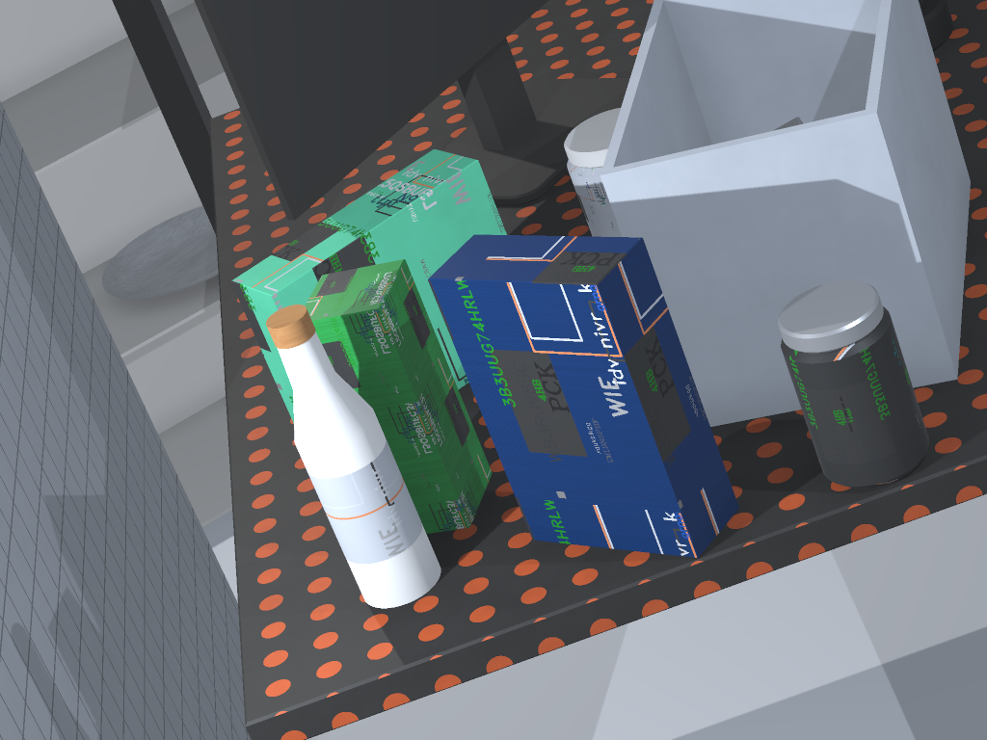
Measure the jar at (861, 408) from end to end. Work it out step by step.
Actual size ≈ 14.3 cm
Opposite edges: (820, 285), (886, 483)
Apparent size = √((886 − 820)² + (483 − 285)²) = 209 px
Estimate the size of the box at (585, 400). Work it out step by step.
Actual size ≈ 23.6 cm
Opposite edges: (526, 235), (640, 552)
Apparent size = √((640 − 526)² + (552 − 235)²) = 337 px
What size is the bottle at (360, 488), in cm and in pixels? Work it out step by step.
Actual size ≈ 23.6 cm
Opposite edges: (282, 308), (410, 601)
Apparent size = √((410 − 282)² + (601 − 308)²) = 320 px
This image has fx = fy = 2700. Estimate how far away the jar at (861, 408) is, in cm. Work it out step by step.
Depth = focal length × actual size ÷ apparent size = 2700 × 14.3 ÷ 209 = 184.7 cm
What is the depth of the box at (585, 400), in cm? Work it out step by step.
Depth = focal length × actual size ÷ apparent size = 2700 × 23.6 ÷ 337 = 189.1 cm
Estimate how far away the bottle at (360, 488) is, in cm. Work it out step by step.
Depth = focal length × actual size ÷ apparent size = 2700 × 23.6 ÷ 320 = 199.1 cm
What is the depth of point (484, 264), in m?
1.83
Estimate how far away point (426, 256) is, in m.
2.13
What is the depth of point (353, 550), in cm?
191.6
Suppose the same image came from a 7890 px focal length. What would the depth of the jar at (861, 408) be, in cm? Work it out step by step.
Depth = focal length × actual size ÷ apparent size = 7890 × 14.3 ÷ 209 = 539.8 cm
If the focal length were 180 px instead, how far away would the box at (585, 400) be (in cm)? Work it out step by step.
Depth = focal length × actual size ÷ apparent size = 180 × 23.6 ÷ 337 = 12.6 cm
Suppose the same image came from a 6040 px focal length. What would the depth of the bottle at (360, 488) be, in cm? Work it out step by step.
Depth = focal length × actual size ÷ apparent size = 6040 × 23.6 ÷ 320 = 445.4 cm
